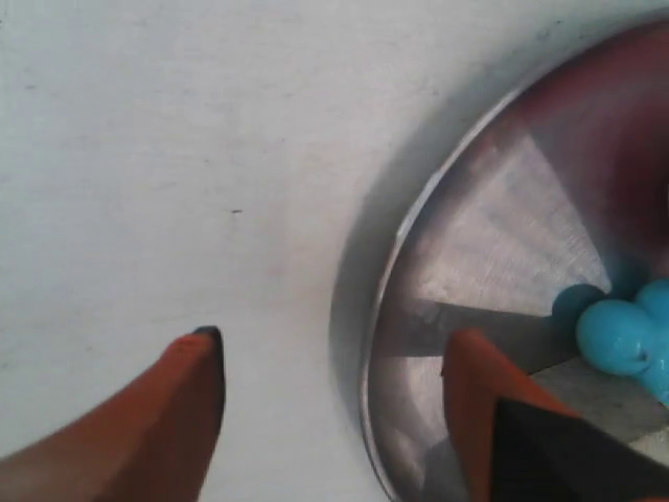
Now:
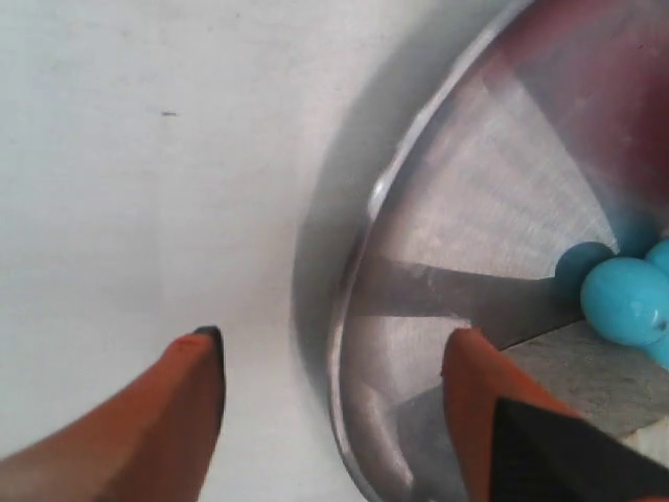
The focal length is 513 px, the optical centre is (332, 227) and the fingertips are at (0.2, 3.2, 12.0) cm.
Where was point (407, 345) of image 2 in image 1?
[427, 384]
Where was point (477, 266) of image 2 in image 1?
[484, 303]
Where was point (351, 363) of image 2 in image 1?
[380, 405]
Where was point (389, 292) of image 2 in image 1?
[409, 332]
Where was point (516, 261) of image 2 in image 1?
[520, 299]
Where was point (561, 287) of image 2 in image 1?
[559, 325]
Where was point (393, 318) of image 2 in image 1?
[413, 358]
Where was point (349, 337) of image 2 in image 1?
[376, 376]
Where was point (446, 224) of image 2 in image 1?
[458, 265]
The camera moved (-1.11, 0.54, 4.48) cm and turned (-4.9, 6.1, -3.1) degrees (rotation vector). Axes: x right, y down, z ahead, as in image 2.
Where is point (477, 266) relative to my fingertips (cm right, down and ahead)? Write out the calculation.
In image 1: (484, 303)
Lens distortion: small
With the camera's turn undone = (484, 303) rotated by (4.9, -6.1, 3.1) degrees = (422, 264)
Disparity in x = 422 − 477 = -55 px
Pixels from centre = 422 − 332 = 90 px
Depth = (focal length × move right − pixels from centre × move ahead) / disparity = (513 × (-1.11) − 90 × 4.48) / (-55) = (-569.43 − 403.2) / (-55) = -972.63 / (-55) = 17.7 cm
Right of the camera = (x − centre x) × depth / focal length = (477 − 332) × 17.7 / 513 = 5.0 cm
Down from the camera = (y − centre y) × depth / focal length = (266 − 227) × 17.7 / 513 = 1.3 cm
From the fingertips = (right, down, depth) − fingertips = (5.0, 1.3, 17.7) − (0.2, 3.2, 12.0) = (4.8, -1.9, 5.7) cm
Between the fingers? no
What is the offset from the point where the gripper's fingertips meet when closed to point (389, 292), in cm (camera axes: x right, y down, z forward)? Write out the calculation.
In image 1: (409, 332)
Lens distortion: small
With the camera's turn undone = (409, 332) rotated by (4.9, -6.1, 3.1) degrees = (349, 289)
Disparity in x = 349 − 389 = -40 px
Pixels from centre = 349 − 332 = 17 px
Depth = (focal length × move right − pixels from centre × move ahead) / disparity = (513 × (-1.11) − 17 × 4.48) / (-40) = (-569.43 − 76.16) / (-40) = -645.59 / (-40) = 16.1 cm
Right of the camera = (x − centre x) × depth / focal length = (389 − 332) × 16.1 / 513 = 1.8 cm
Down from the camera = (y − centre y) × depth / focal length = (292 − 227) × 16.1 / 513 = 2.0 cm
From the fingertips = (right, down, depth) − fingertips = (1.8, 2.0, 16.1) − (0.2, 3.2, 12.0) = (1.6, -1.2, 4.1) cm
Between the fingers? no
